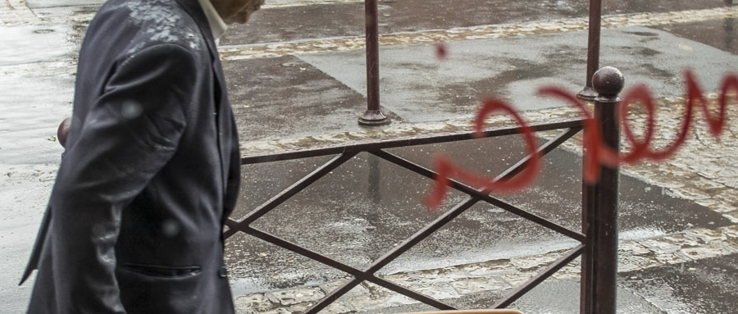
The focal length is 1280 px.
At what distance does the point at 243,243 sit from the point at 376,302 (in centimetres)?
111

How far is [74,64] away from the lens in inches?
418

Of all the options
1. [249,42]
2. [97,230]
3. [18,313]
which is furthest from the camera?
[249,42]

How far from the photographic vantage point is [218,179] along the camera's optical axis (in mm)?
2817

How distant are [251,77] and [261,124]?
5.06ft

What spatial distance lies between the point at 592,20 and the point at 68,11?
620cm

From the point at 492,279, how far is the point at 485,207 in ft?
4.07

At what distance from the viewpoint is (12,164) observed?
7824mm

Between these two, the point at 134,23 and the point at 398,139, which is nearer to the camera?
the point at 134,23

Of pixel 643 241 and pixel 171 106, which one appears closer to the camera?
pixel 171 106

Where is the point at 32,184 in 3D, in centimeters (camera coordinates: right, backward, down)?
(-198, -744, 16)

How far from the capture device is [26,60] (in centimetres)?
1080

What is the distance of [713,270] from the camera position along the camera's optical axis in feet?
19.7

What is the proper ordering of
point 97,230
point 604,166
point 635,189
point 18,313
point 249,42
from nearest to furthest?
point 97,230 < point 604,166 < point 18,313 < point 635,189 < point 249,42

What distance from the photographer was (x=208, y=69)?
275cm

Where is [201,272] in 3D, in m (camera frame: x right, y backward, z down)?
(-0.37, -2.81, 0.26)

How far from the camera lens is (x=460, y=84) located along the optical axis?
383 inches

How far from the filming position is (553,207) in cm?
690

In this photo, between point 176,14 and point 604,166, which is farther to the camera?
point 604,166

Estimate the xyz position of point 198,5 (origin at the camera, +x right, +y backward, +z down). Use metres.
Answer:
(-0.38, -2.84, -0.34)

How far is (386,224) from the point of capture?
264 inches

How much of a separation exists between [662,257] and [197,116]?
3948mm

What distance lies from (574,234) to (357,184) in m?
3.21
